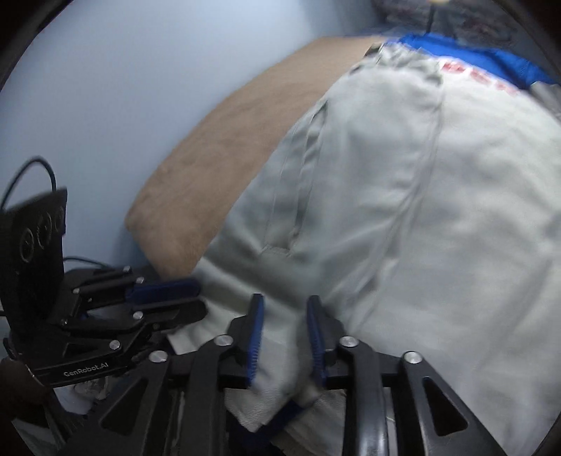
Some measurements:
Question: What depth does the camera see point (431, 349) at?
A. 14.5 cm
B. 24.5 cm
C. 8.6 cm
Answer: C

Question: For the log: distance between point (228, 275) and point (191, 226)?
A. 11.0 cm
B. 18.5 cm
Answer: A

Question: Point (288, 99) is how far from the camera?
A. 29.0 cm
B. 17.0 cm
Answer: A

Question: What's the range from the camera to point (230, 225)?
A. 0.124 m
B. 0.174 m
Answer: B

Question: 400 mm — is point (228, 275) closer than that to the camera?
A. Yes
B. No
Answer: A

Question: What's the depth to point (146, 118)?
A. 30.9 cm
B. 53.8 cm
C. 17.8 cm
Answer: A

